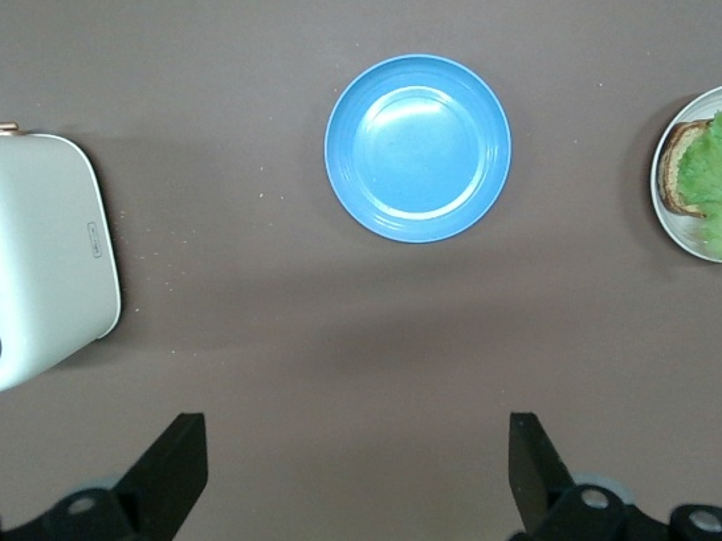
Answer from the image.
Input: With columns numbered from the right edge, is the column shift that would bring the toaster to the centre positive or negative?
Output: negative
Input: The toaster gets reached by a sideways scan starting at the image centre if the scan goes which way, right or left?
Output: left
